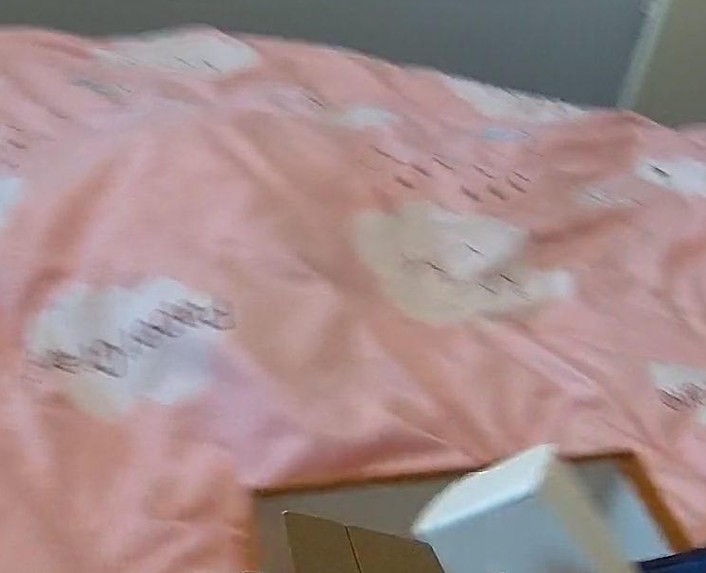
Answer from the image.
distance from camera to point <191, 553> in millimeters?
=> 381 millimeters
Point <547, 60> is how far from point <114, 387> in millimeters?
=> 1885 millimeters
how far away is point <28, 536> from the camera in this shot
Report lengths in millimeters.
=> 361 millimeters
What's the z-distance of point <547, 60> from the camera in millimeters?
=> 2031 millimeters
How far off is point <542, 362> from whoever took this picture in millimeters?
=> 577 millimeters
